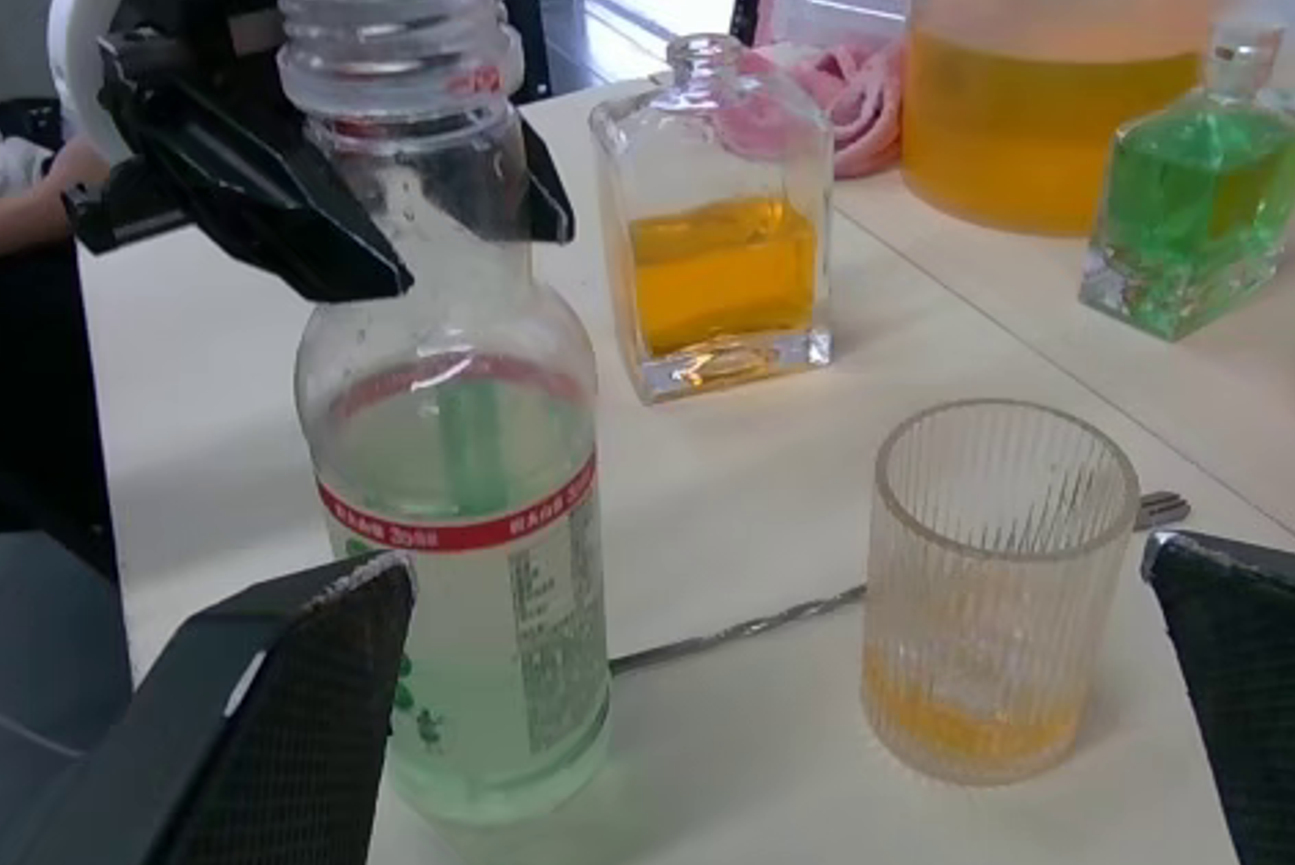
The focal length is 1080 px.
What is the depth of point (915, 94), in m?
0.59
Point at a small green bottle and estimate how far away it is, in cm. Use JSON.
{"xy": [1208, 177], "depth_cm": 45.4}
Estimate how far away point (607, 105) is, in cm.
44.2
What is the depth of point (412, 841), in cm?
31.1
